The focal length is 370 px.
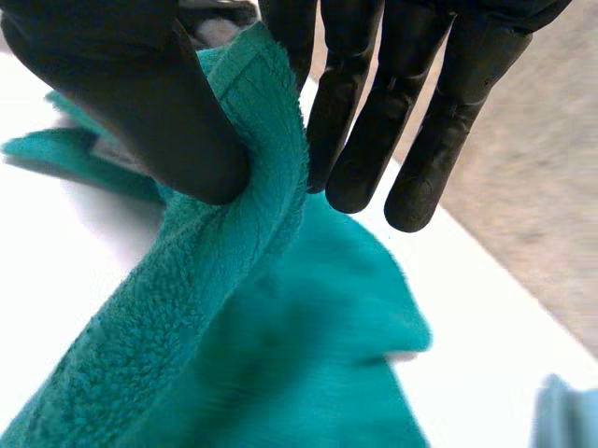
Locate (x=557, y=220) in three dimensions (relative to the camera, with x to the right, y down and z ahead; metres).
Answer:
(0.423, 0.000, 0.590)

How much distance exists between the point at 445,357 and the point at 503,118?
0.464 m

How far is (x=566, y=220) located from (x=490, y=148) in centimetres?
16.7

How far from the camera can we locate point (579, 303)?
0.583 meters

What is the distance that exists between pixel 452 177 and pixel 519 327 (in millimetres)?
296

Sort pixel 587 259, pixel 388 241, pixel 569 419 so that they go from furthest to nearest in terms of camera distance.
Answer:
pixel 587 259, pixel 388 241, pixel 569 419

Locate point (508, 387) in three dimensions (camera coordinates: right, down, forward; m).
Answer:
(0.215, 0.169, 0.368)

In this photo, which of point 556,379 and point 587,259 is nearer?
point 556,379

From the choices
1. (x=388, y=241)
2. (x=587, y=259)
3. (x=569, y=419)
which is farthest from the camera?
(x=587, y=259)

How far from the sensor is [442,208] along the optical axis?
69.7 centimetres

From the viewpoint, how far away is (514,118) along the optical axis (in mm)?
613

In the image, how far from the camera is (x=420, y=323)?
35.0 centimetres

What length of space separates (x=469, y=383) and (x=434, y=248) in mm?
222

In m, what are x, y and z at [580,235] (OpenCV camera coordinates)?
(0.448, 0.023, 0.573)

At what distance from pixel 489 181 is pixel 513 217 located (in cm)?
7.3

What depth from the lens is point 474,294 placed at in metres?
0.489

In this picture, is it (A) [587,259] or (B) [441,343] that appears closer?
(B) [441,343]

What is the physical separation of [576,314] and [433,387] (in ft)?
1.447

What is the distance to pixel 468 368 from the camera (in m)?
0.353

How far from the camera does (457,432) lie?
282 millimetres

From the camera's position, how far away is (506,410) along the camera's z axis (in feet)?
1.108

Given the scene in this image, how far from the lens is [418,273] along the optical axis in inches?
17.35

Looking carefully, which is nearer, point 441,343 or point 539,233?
point 441,343
